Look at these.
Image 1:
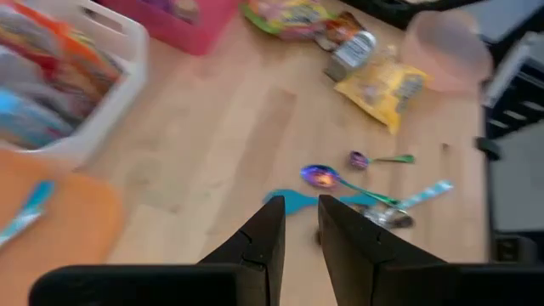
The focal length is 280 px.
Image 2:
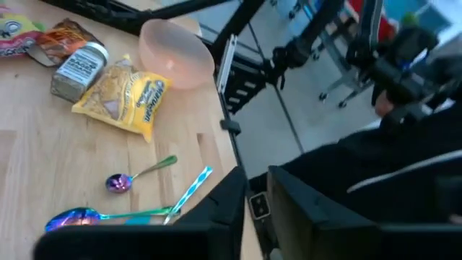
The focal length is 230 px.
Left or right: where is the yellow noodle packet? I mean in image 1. right
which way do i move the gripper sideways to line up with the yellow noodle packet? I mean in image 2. left
